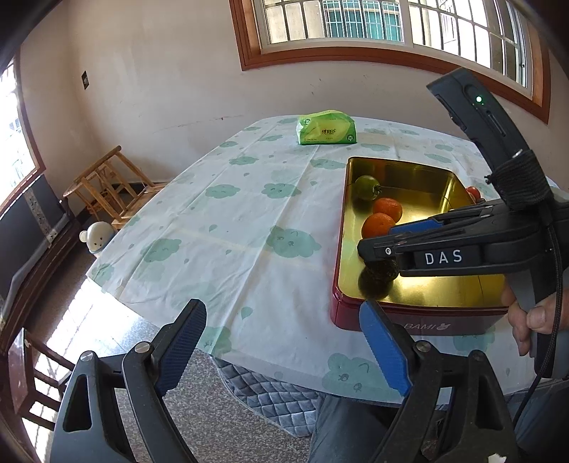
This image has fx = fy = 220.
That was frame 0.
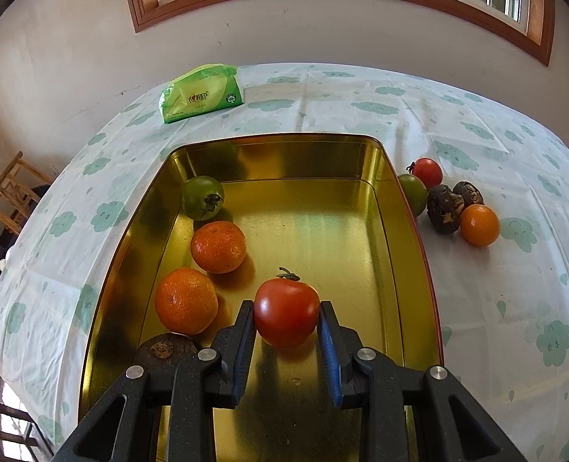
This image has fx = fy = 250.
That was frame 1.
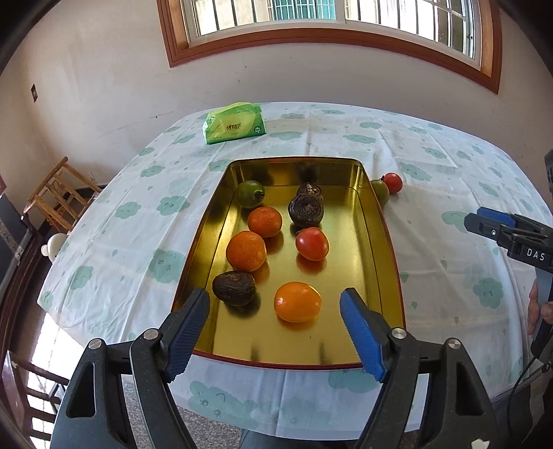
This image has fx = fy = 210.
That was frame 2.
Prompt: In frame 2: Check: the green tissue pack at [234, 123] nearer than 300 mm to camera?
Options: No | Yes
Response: No

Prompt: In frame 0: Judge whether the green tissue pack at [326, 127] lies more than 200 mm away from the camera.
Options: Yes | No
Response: Yes

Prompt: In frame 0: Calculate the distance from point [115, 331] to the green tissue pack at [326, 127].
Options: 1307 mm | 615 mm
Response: 1307 mm

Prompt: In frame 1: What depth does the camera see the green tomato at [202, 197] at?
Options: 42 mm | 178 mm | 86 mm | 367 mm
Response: 178 mm

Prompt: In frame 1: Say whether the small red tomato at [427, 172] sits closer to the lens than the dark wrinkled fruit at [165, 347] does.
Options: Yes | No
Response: No

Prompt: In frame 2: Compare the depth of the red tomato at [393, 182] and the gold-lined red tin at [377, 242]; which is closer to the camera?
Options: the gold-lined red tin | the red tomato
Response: the gold-lined red tin

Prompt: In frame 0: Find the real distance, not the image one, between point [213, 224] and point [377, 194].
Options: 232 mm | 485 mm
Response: 232 mm

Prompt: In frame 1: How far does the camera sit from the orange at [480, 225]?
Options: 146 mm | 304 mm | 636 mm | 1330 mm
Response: 146 mm

